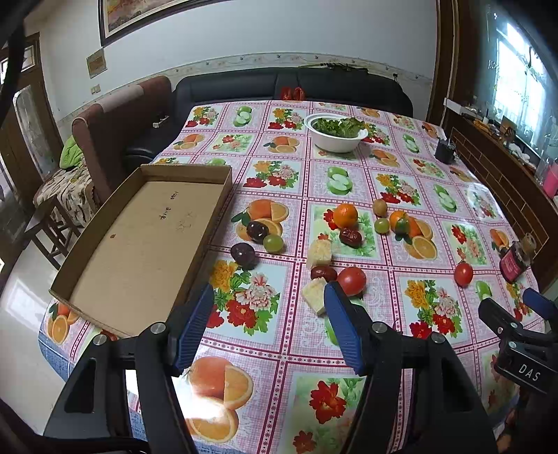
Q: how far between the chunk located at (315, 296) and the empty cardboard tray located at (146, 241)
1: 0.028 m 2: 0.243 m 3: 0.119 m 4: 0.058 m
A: 2
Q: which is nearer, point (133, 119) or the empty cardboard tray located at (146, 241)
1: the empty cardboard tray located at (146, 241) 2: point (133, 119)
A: 1
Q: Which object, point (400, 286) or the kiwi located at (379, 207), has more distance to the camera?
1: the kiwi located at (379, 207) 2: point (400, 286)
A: 1
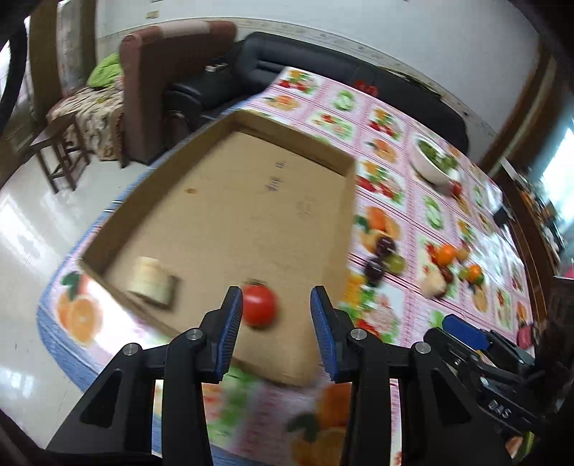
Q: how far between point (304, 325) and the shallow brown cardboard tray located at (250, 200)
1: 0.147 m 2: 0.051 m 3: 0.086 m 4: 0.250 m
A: 1
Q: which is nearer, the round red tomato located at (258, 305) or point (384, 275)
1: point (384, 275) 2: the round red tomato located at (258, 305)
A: 2
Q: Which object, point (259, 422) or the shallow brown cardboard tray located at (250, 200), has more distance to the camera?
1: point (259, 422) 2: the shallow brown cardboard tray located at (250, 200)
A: 2
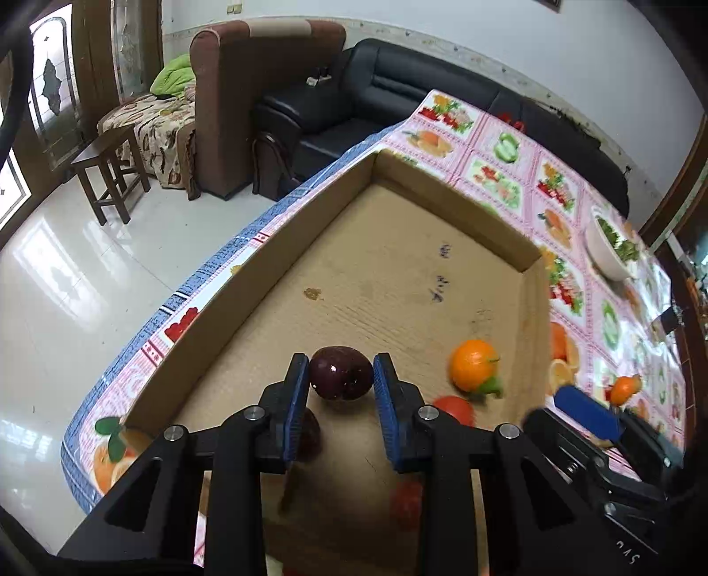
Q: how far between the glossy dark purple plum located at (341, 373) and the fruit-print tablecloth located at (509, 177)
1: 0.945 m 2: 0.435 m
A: 2
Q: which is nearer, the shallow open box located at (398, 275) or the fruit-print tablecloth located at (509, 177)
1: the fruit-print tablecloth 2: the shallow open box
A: 2
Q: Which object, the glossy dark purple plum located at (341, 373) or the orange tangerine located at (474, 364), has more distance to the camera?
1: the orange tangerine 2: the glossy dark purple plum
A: 1
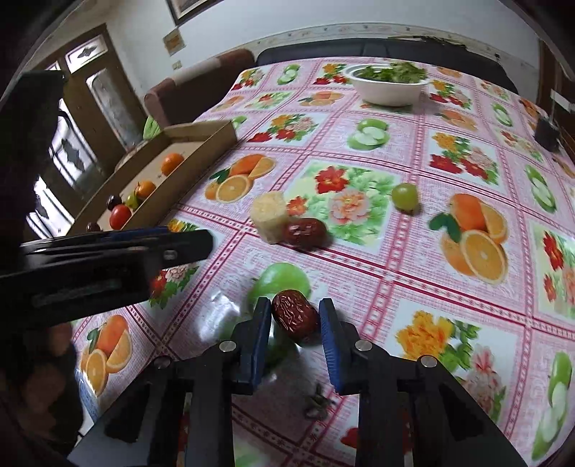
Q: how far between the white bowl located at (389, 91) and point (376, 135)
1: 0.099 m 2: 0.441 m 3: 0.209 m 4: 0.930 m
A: 1
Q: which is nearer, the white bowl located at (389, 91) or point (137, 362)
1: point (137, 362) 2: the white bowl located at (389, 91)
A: 1
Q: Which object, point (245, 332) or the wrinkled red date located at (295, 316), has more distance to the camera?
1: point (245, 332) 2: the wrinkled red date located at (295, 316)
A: 2
